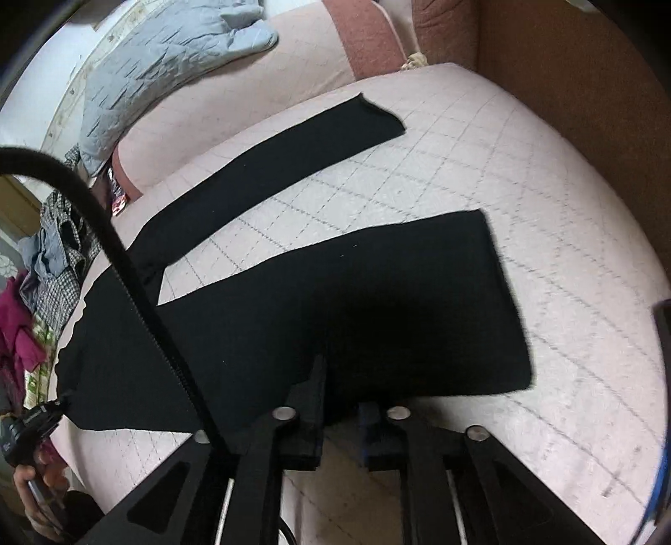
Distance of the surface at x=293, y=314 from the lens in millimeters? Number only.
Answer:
147
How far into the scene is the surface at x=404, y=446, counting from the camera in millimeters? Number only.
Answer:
66
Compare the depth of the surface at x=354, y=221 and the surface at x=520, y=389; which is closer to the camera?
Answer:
surface at x=520, y=389
